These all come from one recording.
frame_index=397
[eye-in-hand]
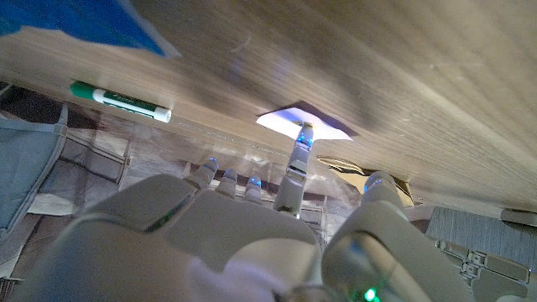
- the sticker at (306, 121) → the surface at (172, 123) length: 350 mm.
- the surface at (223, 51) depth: 98 mm.
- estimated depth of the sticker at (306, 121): 167 mm.
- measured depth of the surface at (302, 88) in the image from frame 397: 113 mm.
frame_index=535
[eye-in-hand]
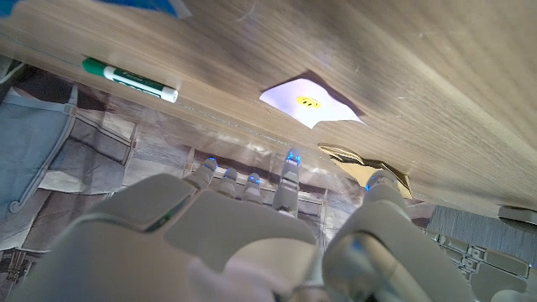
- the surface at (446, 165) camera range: 238 mm.
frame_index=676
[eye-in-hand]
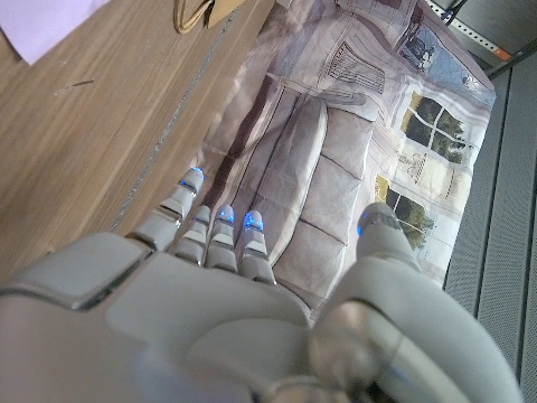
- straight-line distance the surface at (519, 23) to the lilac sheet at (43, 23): 2634 mm.
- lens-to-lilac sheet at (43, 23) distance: 124 mm.
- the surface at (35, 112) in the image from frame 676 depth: 144 mm.
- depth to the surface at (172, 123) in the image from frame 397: 408 mm.
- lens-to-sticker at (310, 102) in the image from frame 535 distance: 174 mm.
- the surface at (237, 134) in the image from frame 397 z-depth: 331 mm.
